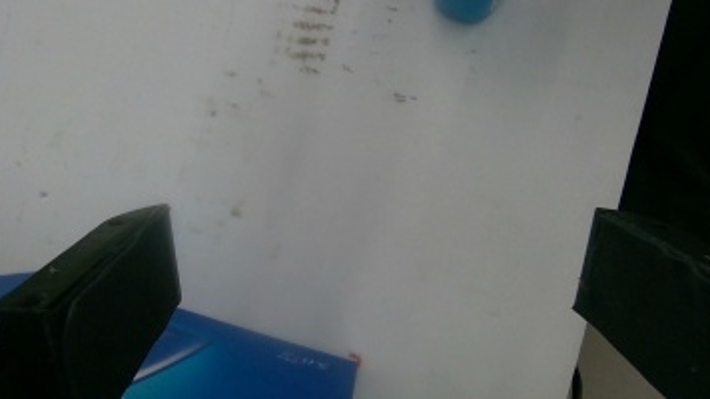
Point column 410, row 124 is 0 millimeters above the work surface.
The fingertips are 196 millimeters off the work surface.
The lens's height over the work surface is 310 millimeters.
